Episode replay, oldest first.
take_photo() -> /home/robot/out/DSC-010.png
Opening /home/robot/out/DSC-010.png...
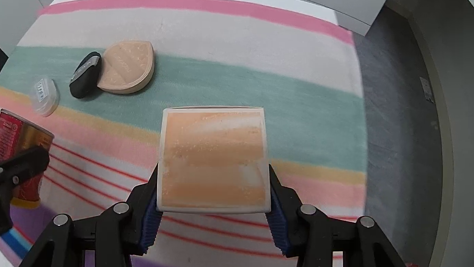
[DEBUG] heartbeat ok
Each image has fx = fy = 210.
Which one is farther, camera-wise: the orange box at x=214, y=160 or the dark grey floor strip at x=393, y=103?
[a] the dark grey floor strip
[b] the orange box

a

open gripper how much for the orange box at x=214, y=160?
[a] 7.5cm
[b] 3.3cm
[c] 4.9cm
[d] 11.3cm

c

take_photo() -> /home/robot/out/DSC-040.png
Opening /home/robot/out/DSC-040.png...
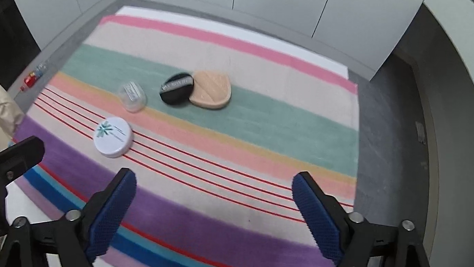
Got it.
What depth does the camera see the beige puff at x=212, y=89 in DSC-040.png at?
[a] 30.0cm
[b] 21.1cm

a

